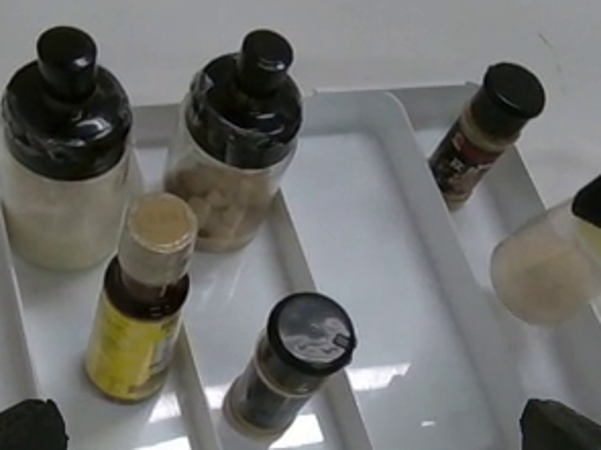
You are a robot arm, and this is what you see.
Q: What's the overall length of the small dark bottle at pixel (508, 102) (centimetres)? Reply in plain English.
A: Measured end to end, the small dark bottle at pixel (508, 102) is approximately 9.3cm.
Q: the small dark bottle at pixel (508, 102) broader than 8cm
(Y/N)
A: N
